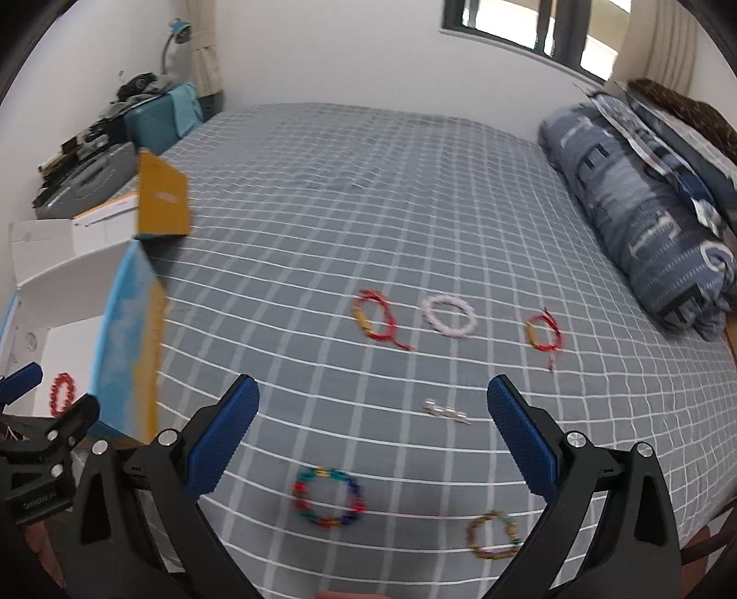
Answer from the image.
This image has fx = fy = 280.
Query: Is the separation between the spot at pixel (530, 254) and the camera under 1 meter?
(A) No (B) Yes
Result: (B) Yes
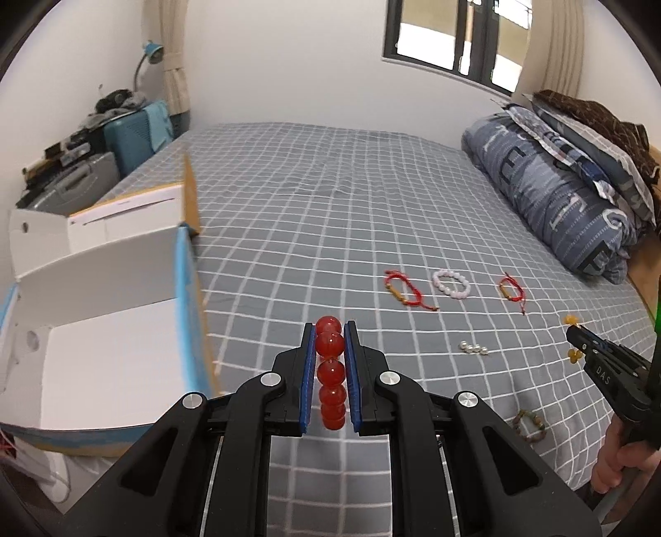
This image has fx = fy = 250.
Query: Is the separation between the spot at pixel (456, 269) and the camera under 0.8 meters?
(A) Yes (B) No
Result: (A) Yes
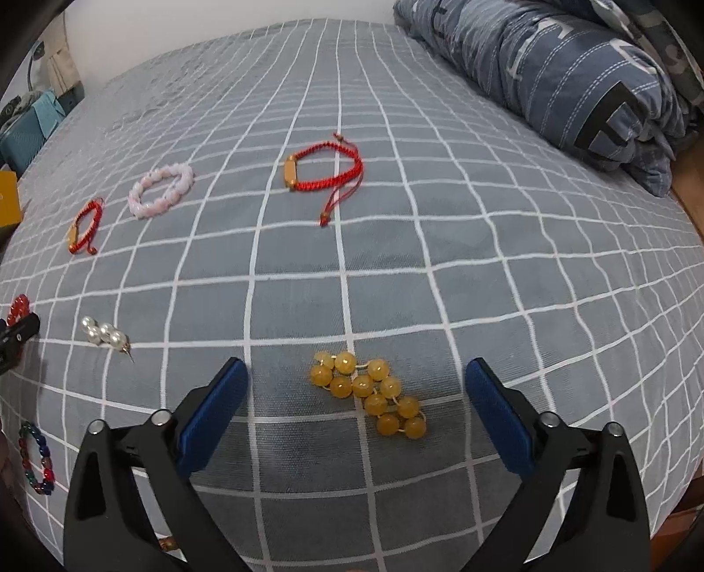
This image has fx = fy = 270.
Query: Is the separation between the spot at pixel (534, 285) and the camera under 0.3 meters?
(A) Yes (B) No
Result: (A) Yes
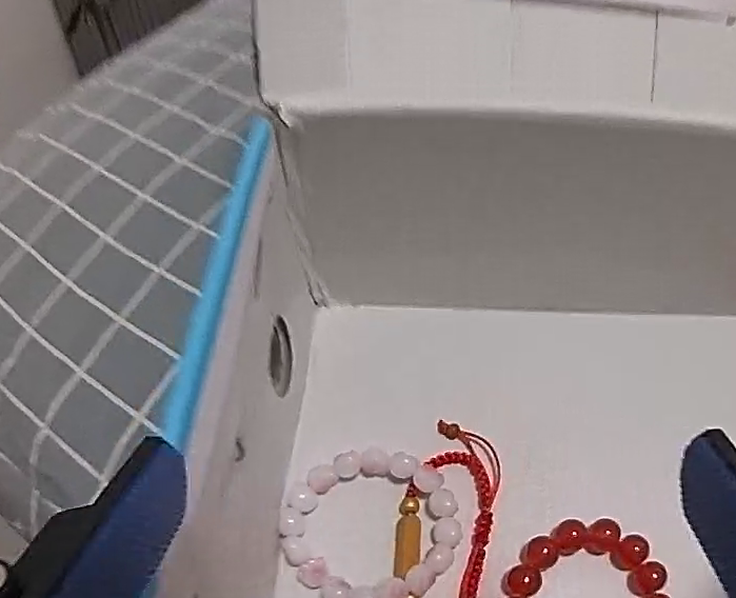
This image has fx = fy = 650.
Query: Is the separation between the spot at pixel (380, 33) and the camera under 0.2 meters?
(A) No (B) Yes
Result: (A) No
